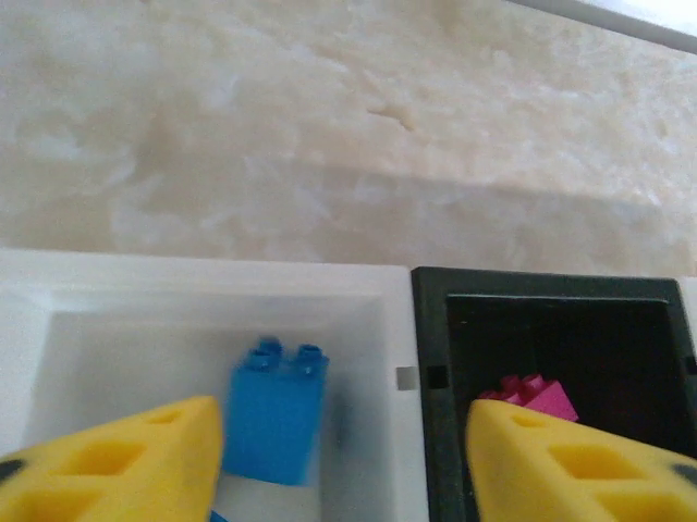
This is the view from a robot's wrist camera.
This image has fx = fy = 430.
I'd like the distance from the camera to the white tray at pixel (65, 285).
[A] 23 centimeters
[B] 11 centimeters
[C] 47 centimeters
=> B
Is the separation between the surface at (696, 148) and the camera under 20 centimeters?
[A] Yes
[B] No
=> B
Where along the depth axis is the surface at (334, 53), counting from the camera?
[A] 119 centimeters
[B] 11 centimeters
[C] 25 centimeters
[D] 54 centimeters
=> C
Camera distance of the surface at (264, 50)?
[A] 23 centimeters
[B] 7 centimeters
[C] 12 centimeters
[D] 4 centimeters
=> A
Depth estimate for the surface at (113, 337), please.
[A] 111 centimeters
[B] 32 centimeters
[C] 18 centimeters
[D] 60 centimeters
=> C
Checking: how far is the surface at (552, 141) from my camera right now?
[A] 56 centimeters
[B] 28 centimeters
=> B
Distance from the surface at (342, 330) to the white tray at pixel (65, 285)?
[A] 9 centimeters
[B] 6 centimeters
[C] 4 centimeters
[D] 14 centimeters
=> A
